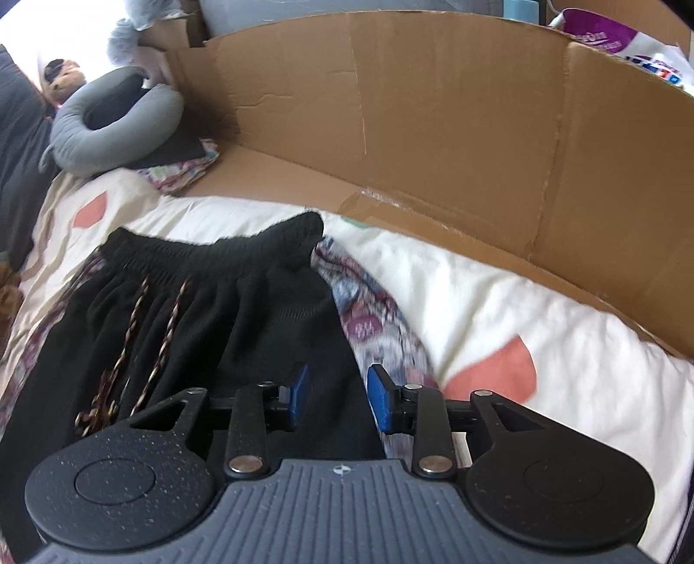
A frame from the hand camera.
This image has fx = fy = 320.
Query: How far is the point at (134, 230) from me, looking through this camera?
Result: Roughly 15.0 inches
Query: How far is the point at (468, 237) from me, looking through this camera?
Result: Roughly 12.4 inches
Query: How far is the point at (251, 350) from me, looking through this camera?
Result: Roughly 9.5 inches
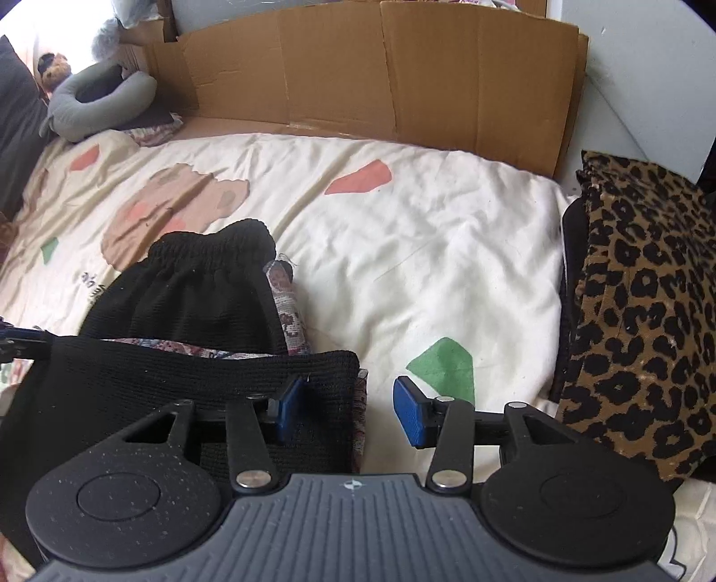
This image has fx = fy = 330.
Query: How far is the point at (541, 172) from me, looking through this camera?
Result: Roughly 13.8 inches
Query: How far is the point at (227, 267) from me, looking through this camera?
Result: Roughly 8.7 inches
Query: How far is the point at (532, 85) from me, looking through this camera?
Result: Roughly 10.5 inches
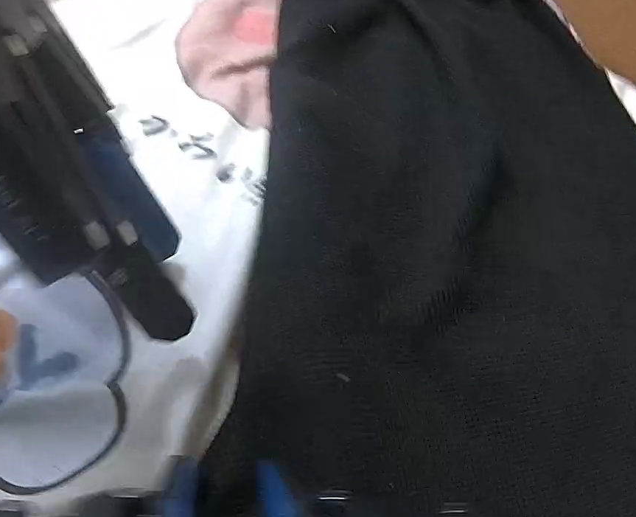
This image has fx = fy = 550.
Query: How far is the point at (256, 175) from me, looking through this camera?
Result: Roughly 11.1 inches
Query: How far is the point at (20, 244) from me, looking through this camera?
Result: Roughly 4.4 inches
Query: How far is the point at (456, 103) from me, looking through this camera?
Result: Roughly 12.5 inches
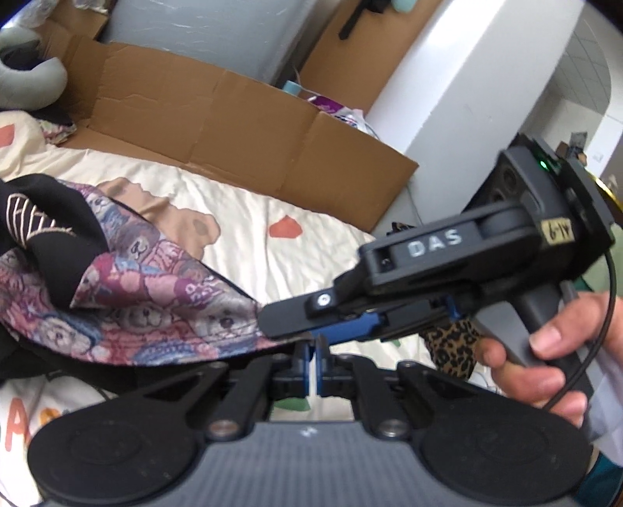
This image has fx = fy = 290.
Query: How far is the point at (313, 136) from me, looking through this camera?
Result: Roughly 20.1 inches
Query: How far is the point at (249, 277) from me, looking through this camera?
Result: Roughly 14.3 inches
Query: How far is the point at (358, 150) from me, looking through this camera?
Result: Roughly 20.6 inches
